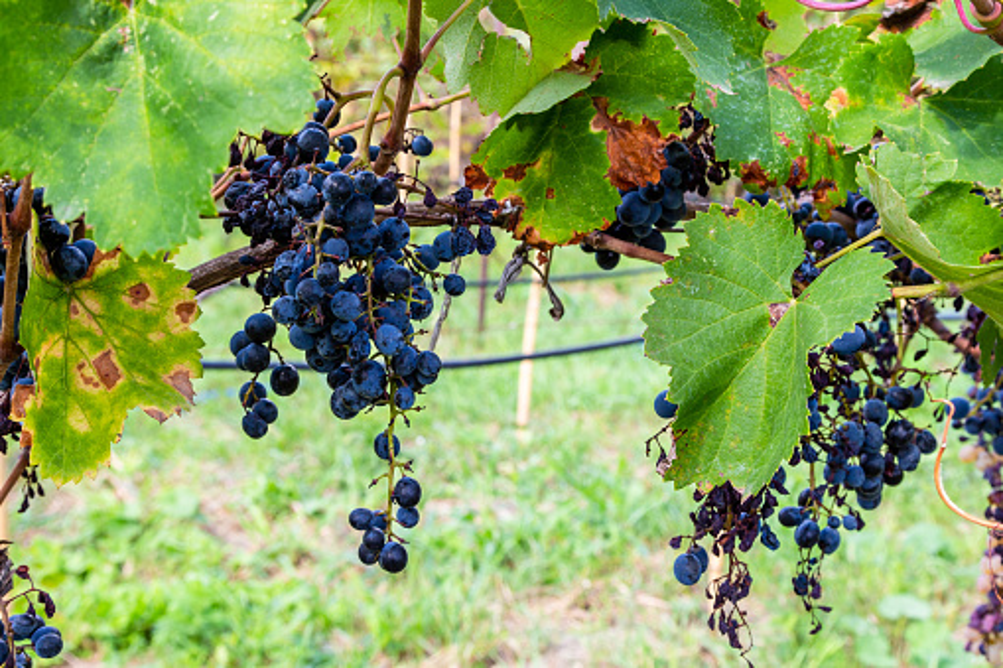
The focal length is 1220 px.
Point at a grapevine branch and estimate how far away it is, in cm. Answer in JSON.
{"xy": [412, 217], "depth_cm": 54.5}
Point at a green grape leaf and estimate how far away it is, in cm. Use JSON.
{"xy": [747, 339], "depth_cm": 55.1}
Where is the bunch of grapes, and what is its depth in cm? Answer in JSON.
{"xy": [347, 302], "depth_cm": 49.5}
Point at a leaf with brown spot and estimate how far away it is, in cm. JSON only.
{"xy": [105, 357], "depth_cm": 52.3}
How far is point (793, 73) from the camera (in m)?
0.61
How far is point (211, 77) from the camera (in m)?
0.45
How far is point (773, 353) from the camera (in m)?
0.55
